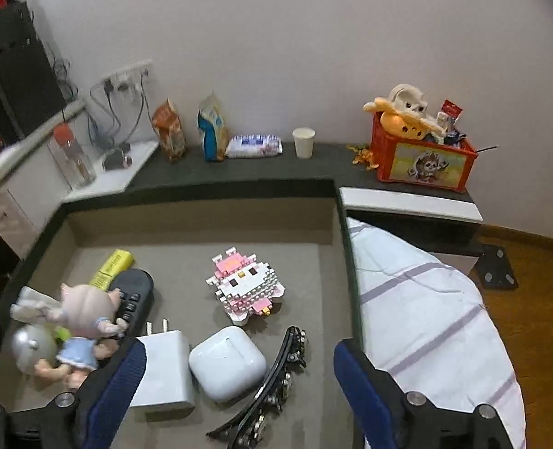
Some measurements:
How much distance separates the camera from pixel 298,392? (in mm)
approx. 157 mm
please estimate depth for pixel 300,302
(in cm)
approx. 20.6 cm
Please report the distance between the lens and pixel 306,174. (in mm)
approx. 885 mm
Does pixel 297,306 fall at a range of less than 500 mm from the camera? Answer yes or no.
yes
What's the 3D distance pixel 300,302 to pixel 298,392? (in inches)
approx. 2.7 in
